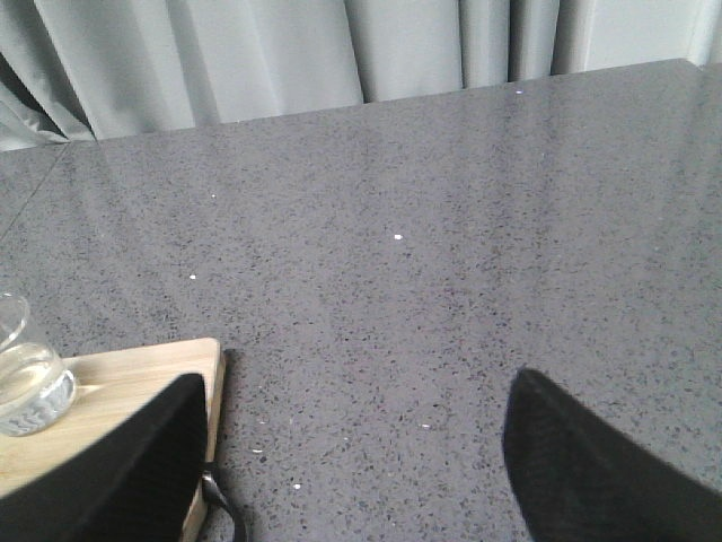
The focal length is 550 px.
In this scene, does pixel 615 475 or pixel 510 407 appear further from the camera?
pixel 510 407

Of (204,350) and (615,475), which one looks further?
(204,350)

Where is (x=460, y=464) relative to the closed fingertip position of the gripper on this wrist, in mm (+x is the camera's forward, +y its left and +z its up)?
(154, -46, -68)

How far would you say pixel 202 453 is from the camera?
11.1cm

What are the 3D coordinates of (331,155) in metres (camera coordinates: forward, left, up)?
(0.528, 0.032, 0.099)

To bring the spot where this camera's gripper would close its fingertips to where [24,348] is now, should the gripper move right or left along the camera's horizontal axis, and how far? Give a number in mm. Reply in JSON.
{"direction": "left", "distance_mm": 165}

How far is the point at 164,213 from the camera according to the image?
0.48 meters

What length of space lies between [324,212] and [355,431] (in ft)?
0.69

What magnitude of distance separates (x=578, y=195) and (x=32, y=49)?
0.52m

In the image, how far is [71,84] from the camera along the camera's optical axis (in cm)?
57.0

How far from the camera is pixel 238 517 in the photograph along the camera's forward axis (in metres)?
0.25

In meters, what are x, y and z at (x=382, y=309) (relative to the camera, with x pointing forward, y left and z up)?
(0.359, -0.012, -0.033)

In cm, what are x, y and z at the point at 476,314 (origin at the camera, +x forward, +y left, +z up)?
(34.7, -7.0, -3.5)

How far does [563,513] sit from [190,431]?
67mm

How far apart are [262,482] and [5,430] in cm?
13.9

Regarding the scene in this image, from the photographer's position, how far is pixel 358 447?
0.28m

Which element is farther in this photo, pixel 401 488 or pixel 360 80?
pixel 360 80

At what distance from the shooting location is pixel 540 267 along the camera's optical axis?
37.4 centimetres

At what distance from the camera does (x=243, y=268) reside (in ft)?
1.34

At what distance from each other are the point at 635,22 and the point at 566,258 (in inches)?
13.86

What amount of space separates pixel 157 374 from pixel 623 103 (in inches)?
19.16

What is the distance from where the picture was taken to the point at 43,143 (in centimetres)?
60.6

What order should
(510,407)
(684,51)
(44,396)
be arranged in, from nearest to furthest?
(510,407) → (44,396) → (684,51)

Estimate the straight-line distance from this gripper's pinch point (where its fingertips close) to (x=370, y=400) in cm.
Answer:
19.4

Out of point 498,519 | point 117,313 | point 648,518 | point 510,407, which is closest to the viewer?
point 648,518

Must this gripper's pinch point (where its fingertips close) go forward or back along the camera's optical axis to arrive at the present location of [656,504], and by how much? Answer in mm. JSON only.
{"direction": "back", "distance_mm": 47}

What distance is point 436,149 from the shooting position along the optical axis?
514mm
